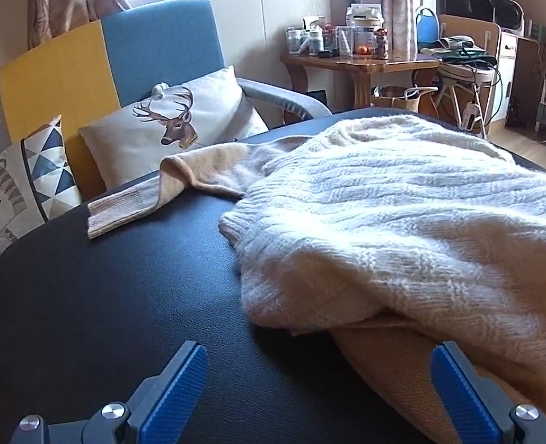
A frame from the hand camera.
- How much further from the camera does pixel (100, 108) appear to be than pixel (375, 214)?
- approx. 63.2 centimeters
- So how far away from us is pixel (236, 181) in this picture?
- approx. 45.7 centimeters
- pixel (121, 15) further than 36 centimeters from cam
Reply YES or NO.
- YES
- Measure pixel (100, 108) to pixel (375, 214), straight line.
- approx. 95.7 centimeters
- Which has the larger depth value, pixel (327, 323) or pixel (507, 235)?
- pixel (327, 323)
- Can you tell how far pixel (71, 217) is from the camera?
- approx. 45.5 centimeters
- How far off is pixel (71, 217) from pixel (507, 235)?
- approx. 55.8 centimeters
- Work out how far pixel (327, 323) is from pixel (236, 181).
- approx. 29.2 centimeters
